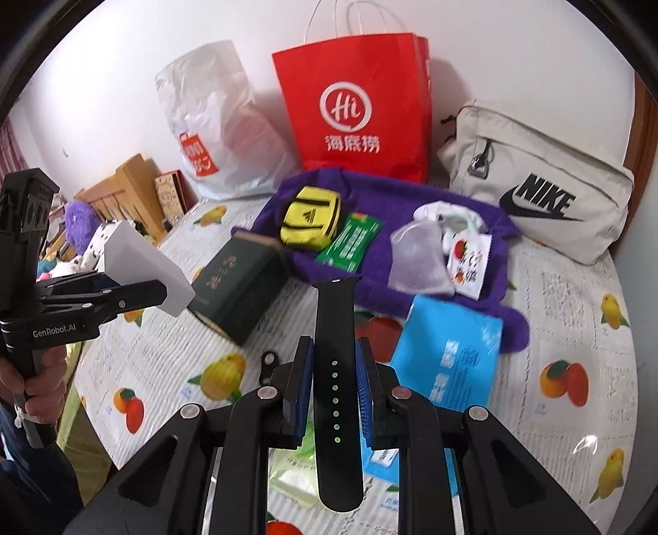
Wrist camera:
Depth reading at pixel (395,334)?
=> 25.7 cm
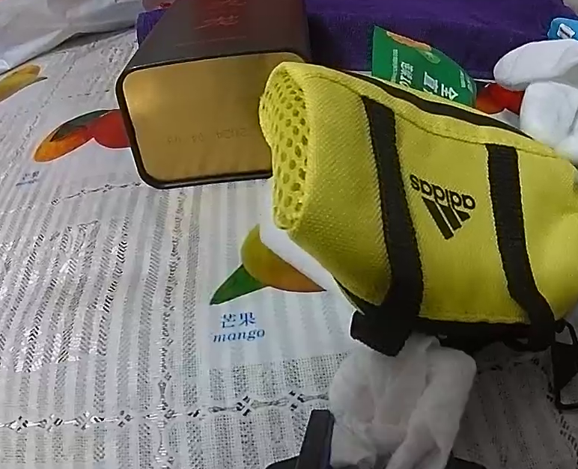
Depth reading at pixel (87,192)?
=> 21.5 cm
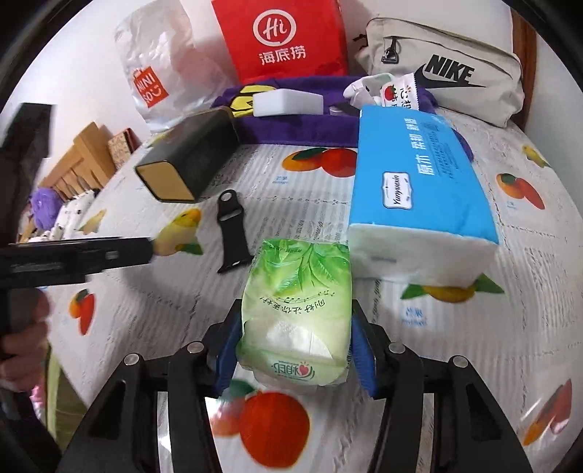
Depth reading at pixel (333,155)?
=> 22.8 cm
